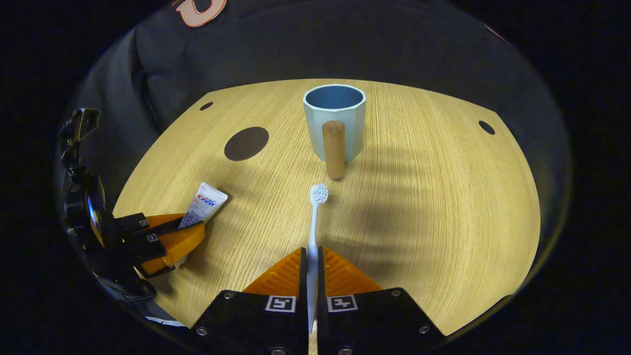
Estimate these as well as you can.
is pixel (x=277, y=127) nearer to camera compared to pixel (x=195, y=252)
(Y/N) N
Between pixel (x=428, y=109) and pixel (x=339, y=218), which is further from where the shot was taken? pixel (x=428, y=109)
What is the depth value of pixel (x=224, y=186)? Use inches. 9.6
